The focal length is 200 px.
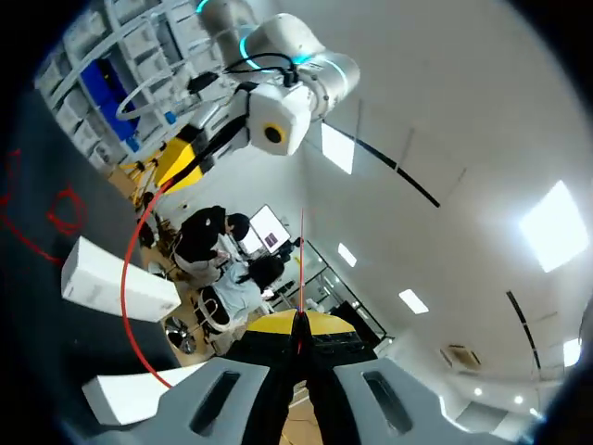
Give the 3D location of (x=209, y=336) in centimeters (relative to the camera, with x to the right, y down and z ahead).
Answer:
(-94.7, 113.2, 163.2)

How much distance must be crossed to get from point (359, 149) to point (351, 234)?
2.10 meters

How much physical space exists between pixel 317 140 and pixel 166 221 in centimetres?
251.0

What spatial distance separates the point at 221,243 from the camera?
2153 mm

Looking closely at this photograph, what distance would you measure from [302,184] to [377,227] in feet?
6.54

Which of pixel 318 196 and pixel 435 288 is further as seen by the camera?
pixel 318 196

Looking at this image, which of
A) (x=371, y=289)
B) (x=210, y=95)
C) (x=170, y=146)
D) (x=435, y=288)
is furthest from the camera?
(x=371, y=289)

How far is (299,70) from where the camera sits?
7.98 inches

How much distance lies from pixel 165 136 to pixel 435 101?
2244 mm

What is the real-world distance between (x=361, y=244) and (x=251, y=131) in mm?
3794

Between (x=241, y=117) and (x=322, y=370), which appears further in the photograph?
(x=241, y=117)

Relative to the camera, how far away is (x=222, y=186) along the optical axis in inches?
111.40

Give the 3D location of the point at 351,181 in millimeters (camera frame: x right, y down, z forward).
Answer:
(739, -667, 2762)

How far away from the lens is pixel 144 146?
4.790 ft

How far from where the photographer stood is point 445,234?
1.68 metres

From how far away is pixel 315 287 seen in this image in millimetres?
5733

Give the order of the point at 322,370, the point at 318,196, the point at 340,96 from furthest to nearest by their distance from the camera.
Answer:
the point at 318,196 > the point at 340,96 > the point at 322,370

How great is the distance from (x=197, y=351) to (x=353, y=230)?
326.0 cm

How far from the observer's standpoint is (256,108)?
0.18m

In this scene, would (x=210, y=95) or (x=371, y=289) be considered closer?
(x=210, y=95)

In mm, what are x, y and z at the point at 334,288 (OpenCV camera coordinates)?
(987, 1880, 5653)

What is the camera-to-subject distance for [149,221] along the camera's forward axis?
1477mm

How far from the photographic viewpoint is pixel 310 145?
3.07 meters
